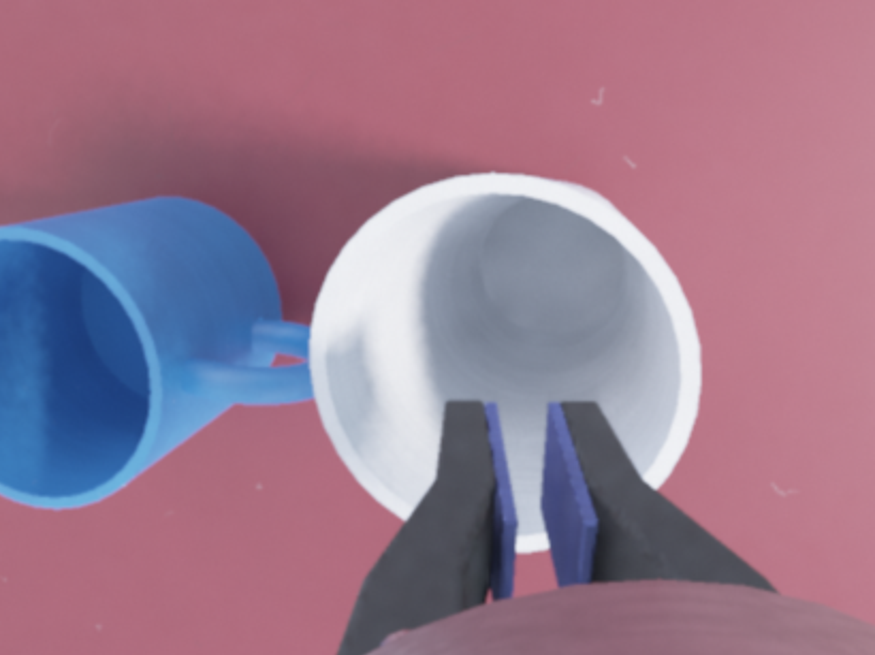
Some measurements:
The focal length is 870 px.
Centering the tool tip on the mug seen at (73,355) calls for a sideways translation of 5.2 inches left.
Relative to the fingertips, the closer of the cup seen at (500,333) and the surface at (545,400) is the surface at (545,400).
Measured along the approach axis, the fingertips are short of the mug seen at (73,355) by 5.8 inches.
